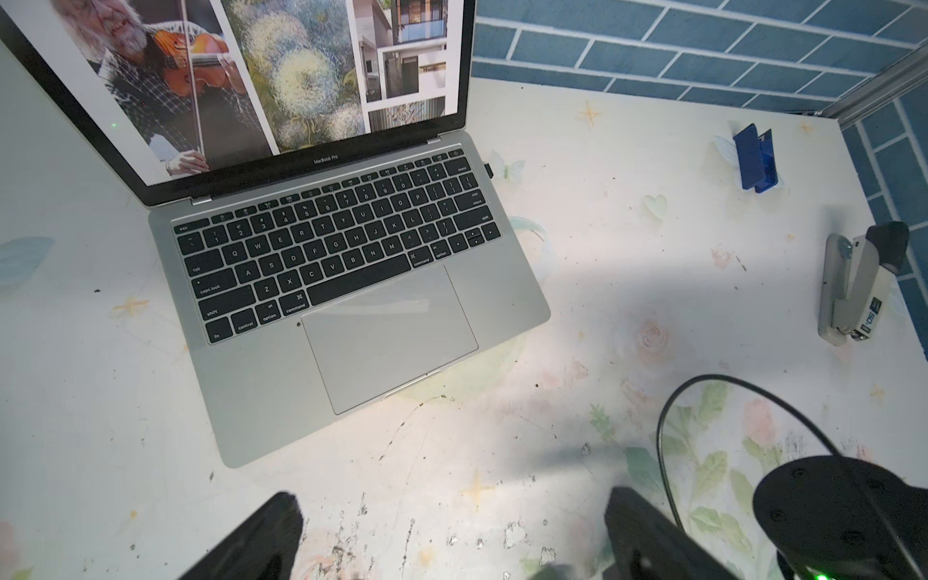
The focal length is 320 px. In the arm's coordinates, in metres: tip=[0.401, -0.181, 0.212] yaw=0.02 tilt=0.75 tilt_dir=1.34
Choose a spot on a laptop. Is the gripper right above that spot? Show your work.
Laptop: pixel (361, 346)
Where the gripper would land: (401, 432)
Error right in the picture ≈ -0.038 m
Error up in the picture ≈ 0.069 m
Picture right, in the arm's axes = (cos(yaw), sin(yaw)) = (cos(0.02), sin(0.02)) = (1.000, 0.020)
Picture up, in the arm's axes = (-sin(yaw), cos(yaw)) = (-0.020, 1.000)
Move = error right × picture right + error up × picture up = -0.038 × (1.000, 0.020) + 0.069 × (-0.020, 1.000) = (-0.039, 0.068) m
New position = tip + move = (0.401, -0.181) + (-0.039, 0.068) = (0.362, -0.113) m
Distance to move = √((-0.039)² + 0.068²) = 0.078 m
Lined up (within 0.02 m)? 0.078 ≥ 0.02, so no
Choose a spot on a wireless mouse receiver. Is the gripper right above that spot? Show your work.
Wireless mouse receiver: pixel (488, 169)
Where the gripper would land: (401, 432)
Error right in the picture ≈ 0.083 m
Error up in the picture ≈ 0.253 m
Picture right, in the arm's axes = (cos(yaw), sin(yaw)) = (cos(0.02), sin(0.02)) = (1.000, 0.020)
Picture up, in the arm's axes = (-sin(yaw), cos(yaw)) = (-0.020, 1.000)
Move = error right × picture right + error up × picture up = 0.083 × (1.000, 0.020) + 0.253 × (-0.020, 1.000) = (0.078, 0.255) m
New position = tip + move = (0.401, -0.181) + (0.078, 0.255) = (0.479, 0.074) m
Distance to move = √(0.078² + 0.255²) = 0.267 m
Lined up (within 0.02 m)? 0.267 ≥ 0.02, so no
